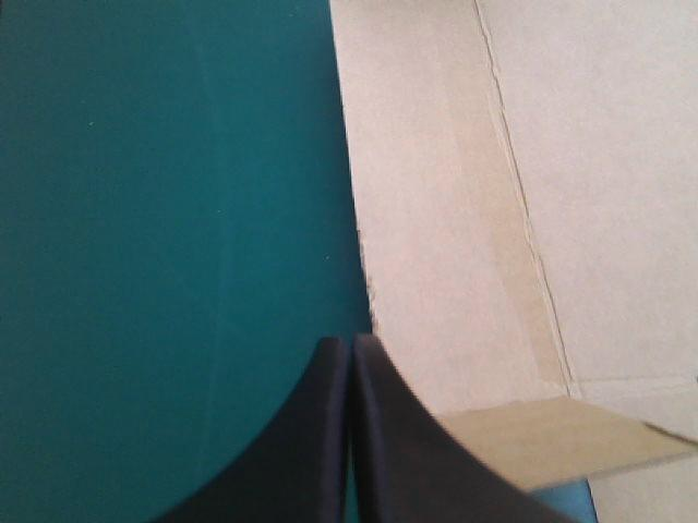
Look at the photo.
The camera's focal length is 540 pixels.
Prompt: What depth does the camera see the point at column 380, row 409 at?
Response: It's roughly 3.4 in from the lens.

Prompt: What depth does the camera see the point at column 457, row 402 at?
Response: It's roughly 11.2 in from the lens.

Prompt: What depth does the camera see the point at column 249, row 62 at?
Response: It's roughly 14.6 in from the lens.

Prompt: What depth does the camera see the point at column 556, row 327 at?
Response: It's roughly 11.2 in from the lens.

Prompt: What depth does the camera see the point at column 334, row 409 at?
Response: It's roughly 3.4 in from the lens.

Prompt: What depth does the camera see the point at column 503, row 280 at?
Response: It's roughly 11.6 in from the lens.

